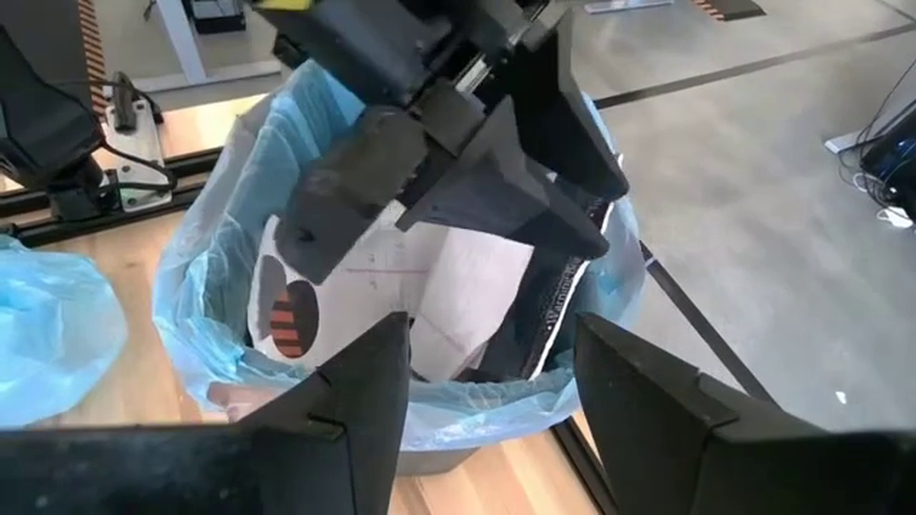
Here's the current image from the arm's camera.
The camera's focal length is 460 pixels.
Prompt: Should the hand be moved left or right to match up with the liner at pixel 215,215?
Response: left

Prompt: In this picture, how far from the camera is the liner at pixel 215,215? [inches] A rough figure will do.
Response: 9 inches

